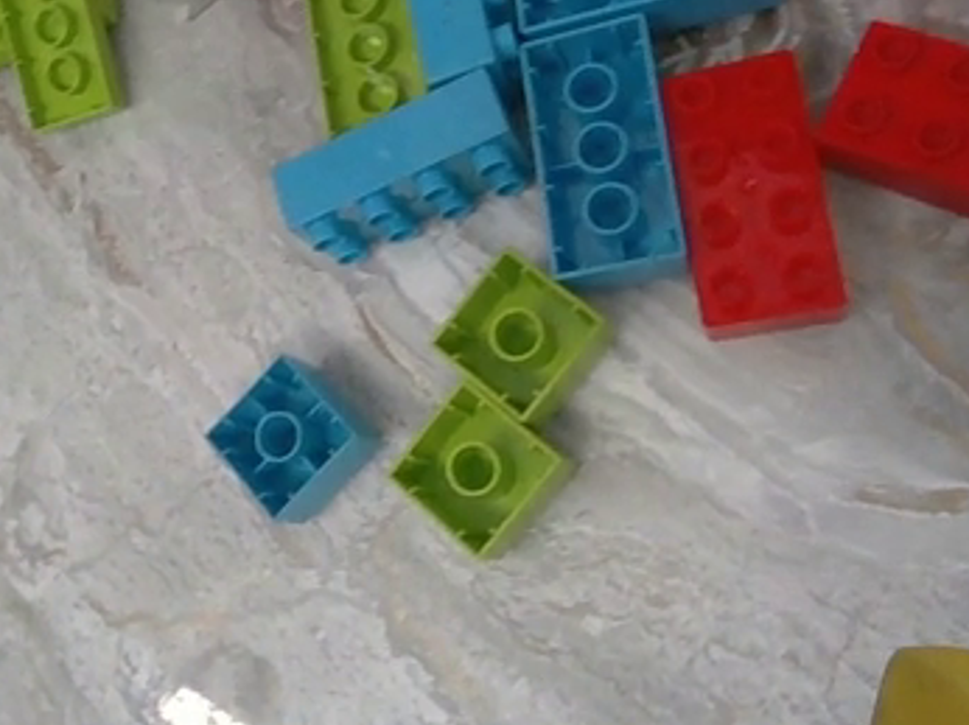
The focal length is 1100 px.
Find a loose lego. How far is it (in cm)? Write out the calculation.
Location: (603, 130)
Edge pixels: (582, 29), (624, 283)
Size in the image = √((624 - 582)² + (283 - 29)²) = 257 px
Real size ≈ 6.7 cm
Distance = focal length · real size / size in the image = 1100 · 6.7 / 257 = 28.7 cm
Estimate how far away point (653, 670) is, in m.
0.260
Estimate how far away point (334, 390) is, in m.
0.308
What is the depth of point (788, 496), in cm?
25.6
